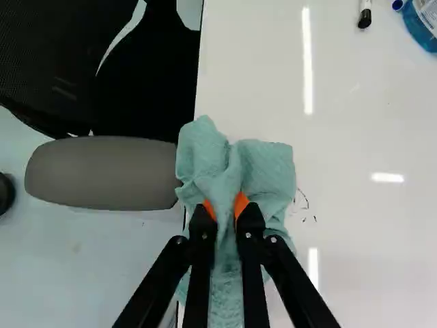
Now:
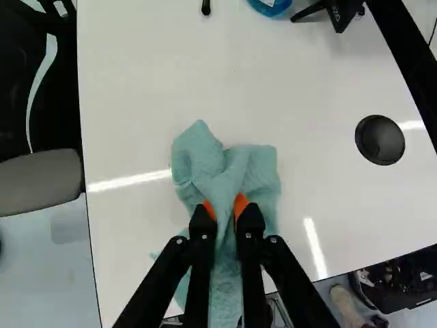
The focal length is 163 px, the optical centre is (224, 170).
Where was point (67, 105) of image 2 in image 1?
[140, 80]
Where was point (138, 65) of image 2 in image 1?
[274, 65]
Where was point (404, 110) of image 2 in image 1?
out of view
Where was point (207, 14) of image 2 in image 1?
[363, 27]
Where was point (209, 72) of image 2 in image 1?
[360, 95]
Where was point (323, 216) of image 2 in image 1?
out of view
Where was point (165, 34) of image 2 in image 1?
[311, 36]
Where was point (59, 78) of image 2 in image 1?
[137, 49]
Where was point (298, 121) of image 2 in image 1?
out of view
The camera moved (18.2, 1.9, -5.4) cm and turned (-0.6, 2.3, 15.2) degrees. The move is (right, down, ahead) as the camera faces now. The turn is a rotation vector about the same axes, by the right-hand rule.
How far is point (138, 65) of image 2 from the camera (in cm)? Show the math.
Same point in image 1: (274, 65)
Lens distortion: small
With the camera's turn undone = (274, 65) rotated by (0.6, -2.3, -15.2) degrees = (238, 55)
Parallax in x = 238 - 138 = 100 px
Pixels from centre = 238 - 224 = 14 px
Depth = (focal length * move right - pixels from centre * move ahead) / parallax = (163 * 18.2 - 14 * (-5.4)) / 100 = (2966.6 - (-75.6)) / 100 = 3042.2 / 100 = 30.4 cm
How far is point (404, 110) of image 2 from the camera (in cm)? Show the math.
Same point in image 1: out of view, so can't triangulate
Estimated depth ≈ 28.5 cm
